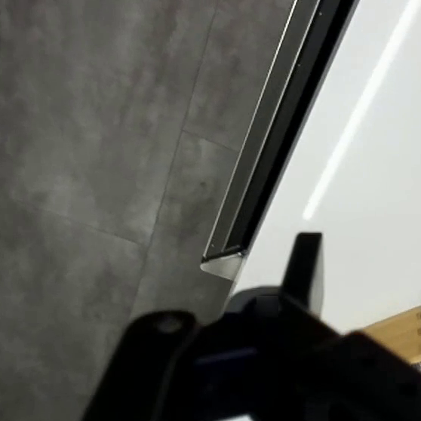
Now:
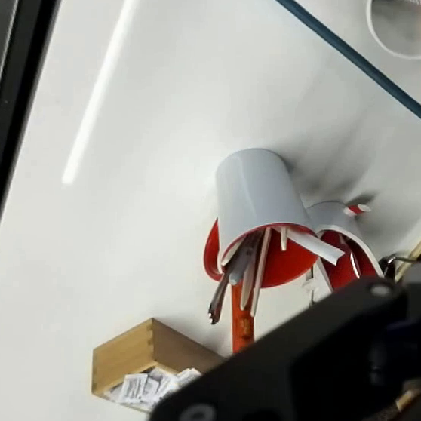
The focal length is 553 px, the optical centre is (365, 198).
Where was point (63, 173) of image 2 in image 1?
[380, 75]
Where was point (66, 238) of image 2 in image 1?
[359, 170]
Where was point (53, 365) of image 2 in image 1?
hidden
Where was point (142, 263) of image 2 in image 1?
out of view
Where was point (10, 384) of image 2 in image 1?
hidden
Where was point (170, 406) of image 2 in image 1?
on the gripper
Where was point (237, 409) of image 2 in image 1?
on the gripper
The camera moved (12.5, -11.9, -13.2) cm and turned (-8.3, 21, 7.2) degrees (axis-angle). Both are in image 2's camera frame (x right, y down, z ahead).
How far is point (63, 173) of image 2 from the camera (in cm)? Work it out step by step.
In image 1: (380, 75)
Lens distortion: small
With the camera's turn undone = (380, 75) rotated by (8.3, -21, -7.2) degrees = (142, -12)
Parallax in y = -12 - 173 = -185 px
Pixels from centre = -12 - 198 = -210 px
Depth = (focal length * move down - pixels from centre * move ahead) / parallax = (553 * (-11.9) - (-210) * (-13.2)) / (-185) = (-6580.7 - 2772) / (-185) = -9352.7 / (-185) = 50.6 cm
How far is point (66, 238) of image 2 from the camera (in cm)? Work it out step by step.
In image 1: (359, 170)
Lens distortion: small
With the camera's turn undone = (359, 170) rotated by (8.3, -21, -7.2) degrees = (134, 97)
Parallax in y = 97 - 238 = -141 px
Pixels from centre = 97 - 198 = -101 px
Depth = (focal length * move down - pixels from centre * move ahead) / parallax = (553 * (-11.9) - (-101) * (-13.2)) / (-141) = (-6580.7 - 1333.2) / (-141) = -7913.9 / (-141) = 56.1 cm
